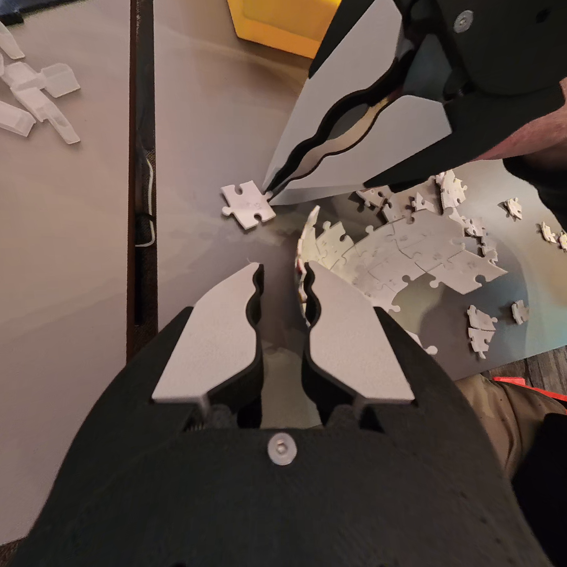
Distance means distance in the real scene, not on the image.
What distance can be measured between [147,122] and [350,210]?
0.521 feet

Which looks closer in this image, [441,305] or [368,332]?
[368,332]

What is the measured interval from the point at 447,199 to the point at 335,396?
28.1cm

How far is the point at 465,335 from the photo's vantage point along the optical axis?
9.26 inches

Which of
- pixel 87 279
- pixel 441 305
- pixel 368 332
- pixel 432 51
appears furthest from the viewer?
pixel 441 305

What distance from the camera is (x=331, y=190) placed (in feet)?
0.45

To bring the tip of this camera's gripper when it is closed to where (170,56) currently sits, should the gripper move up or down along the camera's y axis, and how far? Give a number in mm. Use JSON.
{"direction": "up", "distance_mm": 139}

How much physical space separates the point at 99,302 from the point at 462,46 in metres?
0.20

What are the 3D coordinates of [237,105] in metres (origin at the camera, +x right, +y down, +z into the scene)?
(-0.033, -0.129, 0.172)

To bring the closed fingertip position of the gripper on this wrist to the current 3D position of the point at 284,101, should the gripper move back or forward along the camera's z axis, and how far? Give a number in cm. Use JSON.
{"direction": "forward", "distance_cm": 4.9}

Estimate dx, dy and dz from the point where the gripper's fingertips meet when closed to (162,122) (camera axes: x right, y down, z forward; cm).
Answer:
(-7.5, -8.9, 0.4)

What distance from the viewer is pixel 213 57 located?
6.72 inches

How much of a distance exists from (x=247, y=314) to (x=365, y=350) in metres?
0.04

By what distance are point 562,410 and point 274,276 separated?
1.272ft

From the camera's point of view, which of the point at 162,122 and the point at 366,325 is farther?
the point at 162,122

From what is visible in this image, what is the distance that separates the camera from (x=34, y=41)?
0.14 metres

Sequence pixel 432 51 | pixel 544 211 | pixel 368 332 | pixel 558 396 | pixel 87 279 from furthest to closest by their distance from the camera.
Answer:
pixel 558 396 > pixel 544 211 > pixel 87 279 > pixel 432 51 > pixel 368 332

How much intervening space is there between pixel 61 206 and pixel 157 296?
0.228ft

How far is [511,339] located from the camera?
27.0cm

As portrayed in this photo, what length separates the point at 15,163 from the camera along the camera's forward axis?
0.401ft

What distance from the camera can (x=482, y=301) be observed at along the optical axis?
25.9 centimetres

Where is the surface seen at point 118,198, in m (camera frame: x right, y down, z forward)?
(-0.097, -0.050, 0.140)

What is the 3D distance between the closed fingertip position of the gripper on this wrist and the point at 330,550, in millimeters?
118

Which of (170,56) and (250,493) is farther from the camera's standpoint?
(170,56)

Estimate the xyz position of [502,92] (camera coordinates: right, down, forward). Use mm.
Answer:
(82, -72, 90)

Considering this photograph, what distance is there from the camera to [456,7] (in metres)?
0.09

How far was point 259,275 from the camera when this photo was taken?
12.1 cm
